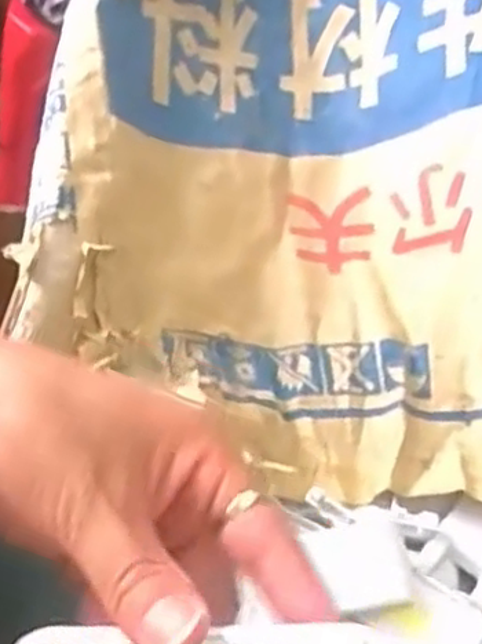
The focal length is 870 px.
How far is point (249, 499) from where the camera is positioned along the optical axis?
0.867 feet

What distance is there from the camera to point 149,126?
0.532 meters

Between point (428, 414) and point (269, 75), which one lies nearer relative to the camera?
point (428, 414)

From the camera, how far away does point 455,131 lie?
1.702 ft

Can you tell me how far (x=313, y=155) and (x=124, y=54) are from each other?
0.135m

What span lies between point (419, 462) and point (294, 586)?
23.6 centimetres

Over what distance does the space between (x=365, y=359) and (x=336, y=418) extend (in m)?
0.040

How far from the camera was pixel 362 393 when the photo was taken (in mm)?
494

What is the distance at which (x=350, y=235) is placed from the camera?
0.547 m

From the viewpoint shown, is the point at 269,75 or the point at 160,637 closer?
the point at 160,637

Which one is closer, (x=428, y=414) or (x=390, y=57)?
(x=428, y=414)

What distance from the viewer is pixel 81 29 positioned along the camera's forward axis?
53.0 cm

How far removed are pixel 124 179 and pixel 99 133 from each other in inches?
1.19

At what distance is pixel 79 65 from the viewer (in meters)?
0.511

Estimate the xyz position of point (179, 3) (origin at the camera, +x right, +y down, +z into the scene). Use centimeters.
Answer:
(-4.1, -20.7, 56.5)

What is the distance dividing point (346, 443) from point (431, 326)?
8.3 cm

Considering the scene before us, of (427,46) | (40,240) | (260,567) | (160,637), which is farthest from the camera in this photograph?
(427,46)

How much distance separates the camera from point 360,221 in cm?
55.0

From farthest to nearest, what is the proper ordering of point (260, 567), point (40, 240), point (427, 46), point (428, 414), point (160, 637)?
point (427, 46)
point (428, 414)
point (40, 240)
point (260, 567)
point (160, 637)

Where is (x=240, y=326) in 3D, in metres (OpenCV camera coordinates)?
(-0.001, 0.003, 0.498)

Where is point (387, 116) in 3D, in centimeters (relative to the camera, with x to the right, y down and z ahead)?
(8.9, -12.7, 55.7)

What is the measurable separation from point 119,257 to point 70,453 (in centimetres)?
23.3

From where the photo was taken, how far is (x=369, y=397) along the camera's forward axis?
492 millimetres
